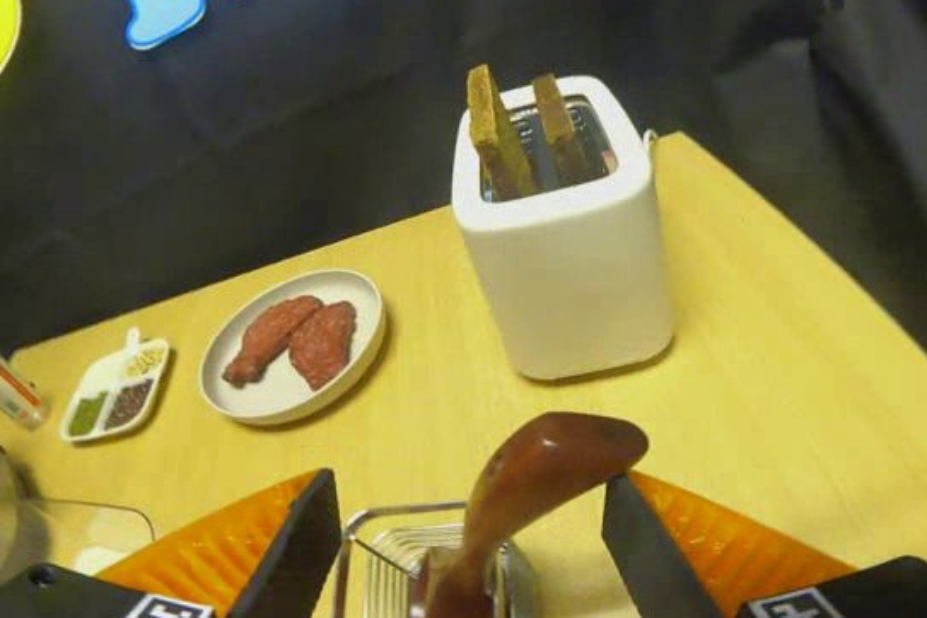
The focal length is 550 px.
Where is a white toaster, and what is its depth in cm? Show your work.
Location: (569, 258)
Endpoints: (467, 248), (657, 207)
Span in pixels = √((657 - 467)² + (248 - 207)²) = 194 px
Actual span ≈ 10.5 cm
Depth = focal length · actual span / span in pixels = 550 · 10.5 / 194 = 29.8 cm
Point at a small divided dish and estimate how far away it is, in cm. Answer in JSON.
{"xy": [113, 390], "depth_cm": 51.0}
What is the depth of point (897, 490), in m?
0.196
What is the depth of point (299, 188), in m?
0.684
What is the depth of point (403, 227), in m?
0.632
